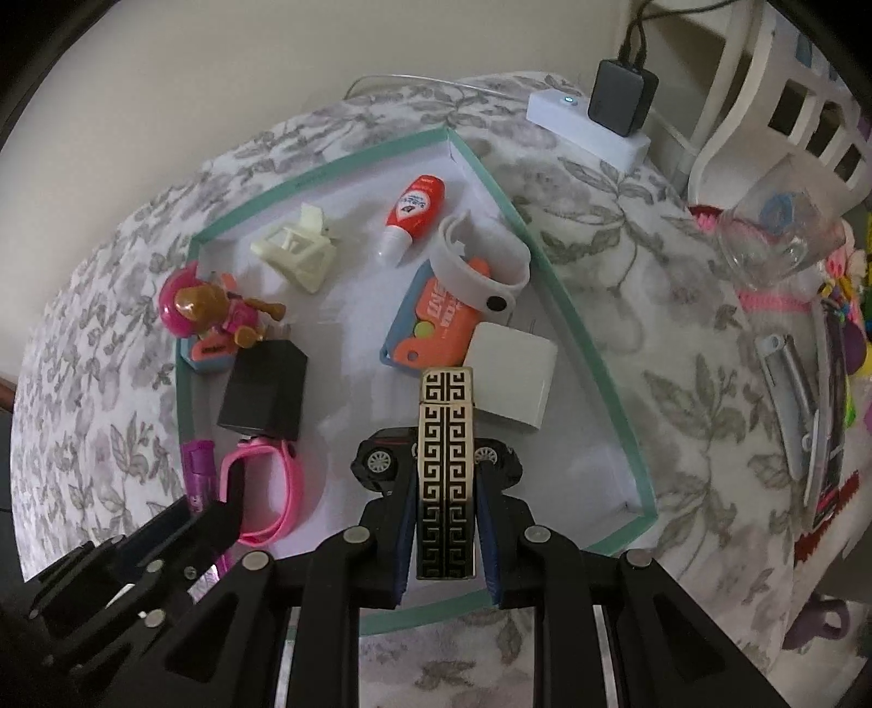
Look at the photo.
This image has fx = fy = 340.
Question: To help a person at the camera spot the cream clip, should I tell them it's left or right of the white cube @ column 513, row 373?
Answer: left

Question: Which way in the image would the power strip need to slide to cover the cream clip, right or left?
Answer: left

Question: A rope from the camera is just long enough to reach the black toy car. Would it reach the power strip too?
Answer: no

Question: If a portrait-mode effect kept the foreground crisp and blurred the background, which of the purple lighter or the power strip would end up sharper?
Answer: the purple lighter

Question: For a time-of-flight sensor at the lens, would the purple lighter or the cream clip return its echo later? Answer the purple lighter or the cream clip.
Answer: the cream clip

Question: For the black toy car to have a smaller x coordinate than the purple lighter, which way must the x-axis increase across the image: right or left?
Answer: left

